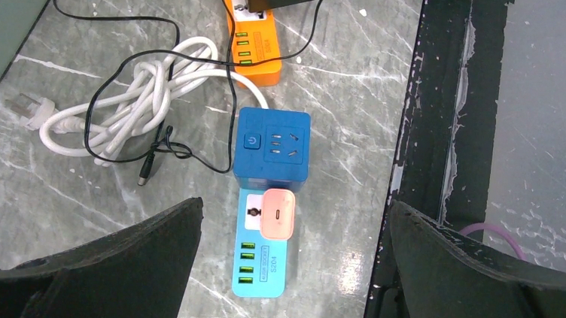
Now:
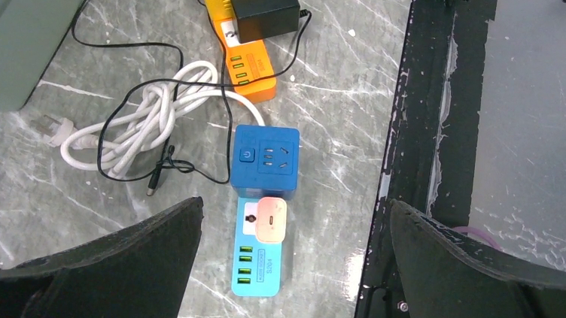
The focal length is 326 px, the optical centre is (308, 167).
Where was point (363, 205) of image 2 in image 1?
[374, 199]
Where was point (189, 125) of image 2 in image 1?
[185, 109]
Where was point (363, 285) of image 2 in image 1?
[374, 284]
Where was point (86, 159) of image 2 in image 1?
[70, 143]
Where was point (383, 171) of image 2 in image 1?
[395, 163]
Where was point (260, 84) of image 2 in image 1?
[264, 67]
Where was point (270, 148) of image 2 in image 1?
[278, 134]
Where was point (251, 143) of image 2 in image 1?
[256, 128]
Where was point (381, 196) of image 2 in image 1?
[393, 189]
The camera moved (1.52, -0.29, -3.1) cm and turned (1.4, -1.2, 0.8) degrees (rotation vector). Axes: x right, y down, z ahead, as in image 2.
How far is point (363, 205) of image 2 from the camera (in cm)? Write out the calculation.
Match in image 1: (374, 199)
Lens distortion: small
Corrected for the turn = (374, 199) rotated by (-1.4, 1.2, -0.8) degrees = (382, 206)
Parallax in x = 382 − 363 = 19 px
Pixels from centre = 382 − 308 = 74 px
Depth = (focal length × move right − pixels from centre × move ahead) / parallax = (326 × 1.52 − 74 × (-3.1)) / 19 = (495.52 − (-229.4)) / 19 = 724.92 / 19 = 38.2 cm
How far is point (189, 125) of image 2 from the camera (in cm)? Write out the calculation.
Match in image 1: (185, 109)
Lens distortion: small
Corrected for the turn = (185, 109) rotated by (-1.4, 1.2, -0.8) degrees = (192, 119)
Parallax in y = 119 − 125 = -6 px, too small to triangulate
Estimated depth ≈ 38.3 cm
